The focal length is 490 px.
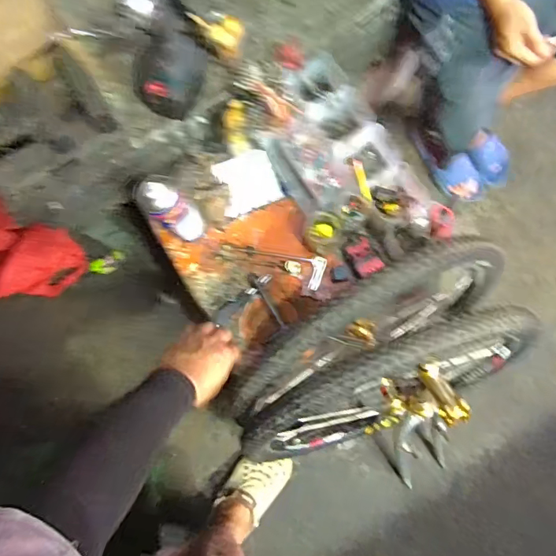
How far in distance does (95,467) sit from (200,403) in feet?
0.683

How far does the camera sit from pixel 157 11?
694 mm

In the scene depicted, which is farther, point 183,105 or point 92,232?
point 92,232

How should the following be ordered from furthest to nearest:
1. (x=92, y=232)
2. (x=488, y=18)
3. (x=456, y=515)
1. (x=456, y=515)
2. (x=92, y=232)
3. (x=488, y=18)

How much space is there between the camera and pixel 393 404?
40.36 inches

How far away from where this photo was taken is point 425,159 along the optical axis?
144.2 cm

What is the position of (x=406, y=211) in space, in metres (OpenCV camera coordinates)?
(0.236, -0.122, 0.887)

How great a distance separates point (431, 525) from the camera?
1305 mm

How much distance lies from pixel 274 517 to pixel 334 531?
166mm

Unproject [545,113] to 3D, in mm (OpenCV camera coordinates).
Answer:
(844, -519, 1509)

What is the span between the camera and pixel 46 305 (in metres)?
1.435

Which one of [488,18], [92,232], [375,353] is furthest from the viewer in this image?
[92,232]

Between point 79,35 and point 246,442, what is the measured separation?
32.39 inches

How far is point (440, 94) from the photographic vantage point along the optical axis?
942 mm

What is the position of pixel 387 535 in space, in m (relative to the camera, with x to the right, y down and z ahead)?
(0.290, 0.677, 1.289)

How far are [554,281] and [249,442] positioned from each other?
38.97 inches

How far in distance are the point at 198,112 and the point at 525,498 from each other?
1.299 metres

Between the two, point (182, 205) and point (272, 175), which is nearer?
point (182, 205)

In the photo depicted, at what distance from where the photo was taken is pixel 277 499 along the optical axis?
1324 mm

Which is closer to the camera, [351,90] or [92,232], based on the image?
[351,90]

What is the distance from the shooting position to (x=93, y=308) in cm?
144.7

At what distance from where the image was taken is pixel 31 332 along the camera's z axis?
1411 mm

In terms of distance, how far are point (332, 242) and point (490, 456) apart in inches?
33.22
